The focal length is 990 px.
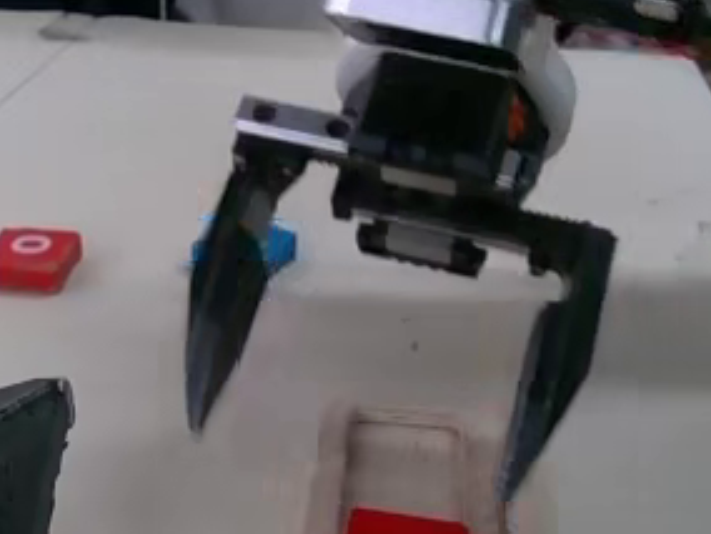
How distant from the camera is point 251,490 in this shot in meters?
0.260

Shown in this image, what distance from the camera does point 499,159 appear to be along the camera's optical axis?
0.261 m

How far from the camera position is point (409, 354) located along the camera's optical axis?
0.323 meters

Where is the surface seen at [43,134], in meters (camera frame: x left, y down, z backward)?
(0.151, -0.063, -0.483)

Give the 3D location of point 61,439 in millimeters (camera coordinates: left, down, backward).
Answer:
(29, 17, -97)

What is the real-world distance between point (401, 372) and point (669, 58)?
46.9 centimetres

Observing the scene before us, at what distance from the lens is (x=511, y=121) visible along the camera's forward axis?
26.8 centimetres

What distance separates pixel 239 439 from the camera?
0.277 meters

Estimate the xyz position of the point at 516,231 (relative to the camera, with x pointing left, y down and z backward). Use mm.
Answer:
(-44, -9, -274)

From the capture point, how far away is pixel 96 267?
0.369m

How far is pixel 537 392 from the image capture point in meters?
0.251

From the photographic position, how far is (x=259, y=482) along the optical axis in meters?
0.263

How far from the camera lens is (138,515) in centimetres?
24.7

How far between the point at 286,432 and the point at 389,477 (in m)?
0.034
